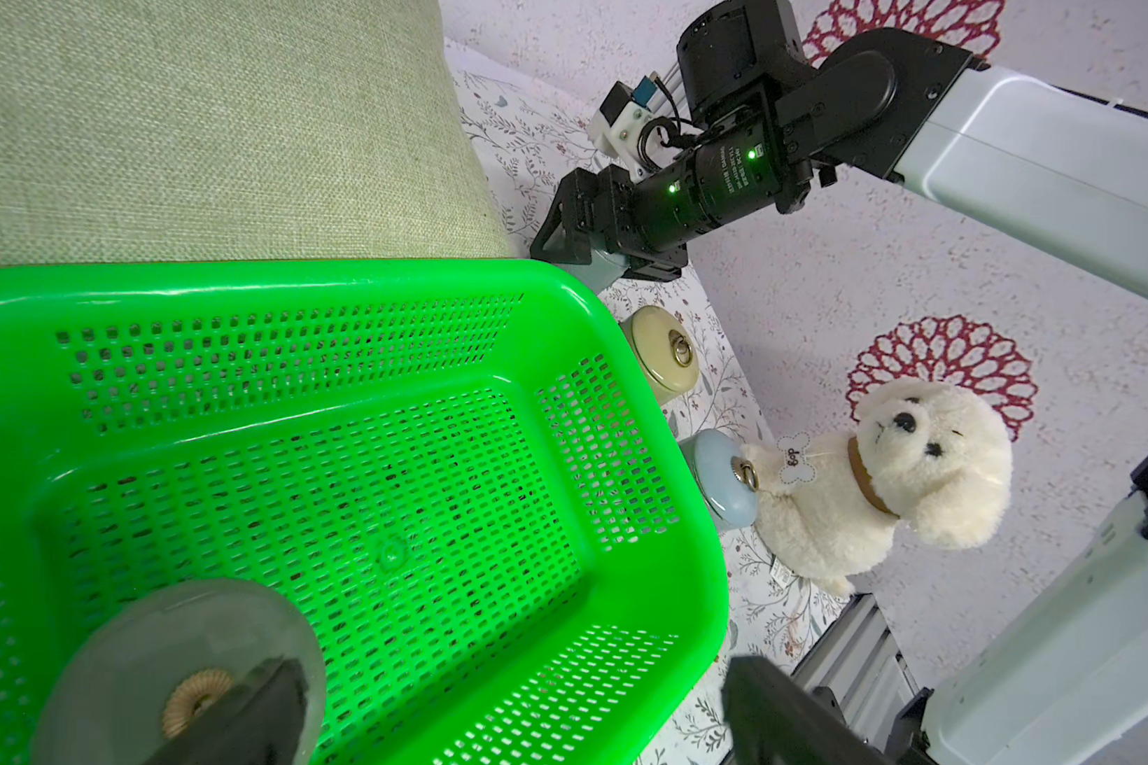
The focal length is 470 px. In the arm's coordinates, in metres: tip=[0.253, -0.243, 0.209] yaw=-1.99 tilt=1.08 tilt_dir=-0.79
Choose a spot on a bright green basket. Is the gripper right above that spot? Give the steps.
Bright green basket: at (325, 281)
Going straight down, the gripper lands at: (306, 685)
Error right in the image ≈ -0.045 m (as if seen from straight overhead; perspective puts the point's pixel right of the landing spot)
Error up in the image ≈ 0.162 m
Image right, in the arm's axes = (cos(yaw), sin(yaw)) = (cos(-1.99), sin(-1.99)) = (-0.407, -0.913)
Image up, in the arm's axes = (-sin(yaw), cos(yaw)) = (0.913, -0.407)
Move = error right × image right + error up × image up = -0.045 × (-0.407, -0.913) + 0.162 × (0.913, -0.407) = (0.166, -0.025) m
New position = tip + move = (0.253, -0.243) + (0.166, -0.025) = (0.419, -0.268) m
Distance to move = √(0.166² + (-0.025)²) = 0.168 m
Lined up (within 0.02 m)? 0.168 ≥ 0.02, so no
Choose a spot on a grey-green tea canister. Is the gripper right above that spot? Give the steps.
Grey-green tea canister: at (126, 668)
Going straight down, the gripper lands at: (306, 685)
Error right in the image ≈ -0.071 m
Error up in the image ≈ 0.003 m
Image right, in the arm's axes = (cos(yaw), sin(yaw)) = (cos(-1.99), sin(-1.99)) = (-0.407, -0.913)
Image up, in the arm's axes = (-sin(yaw), cos(yaw)) = (0.913, -0.407)
Move = error right × image right + error up × image up = -0.071 × (-0.407, -0.913) + 0.003 × (0.913, -0.407) = (0.032, 0.064) m
New position = tip + move = (0.253, -0.243) + (0.032, 0.064) = (0.285, -0.179) m
Distance to move = √(0.032² + 0.064²) = 0.072 m
Lined up (within 0.02 m)? 0.072 ≥ 0.02, so no
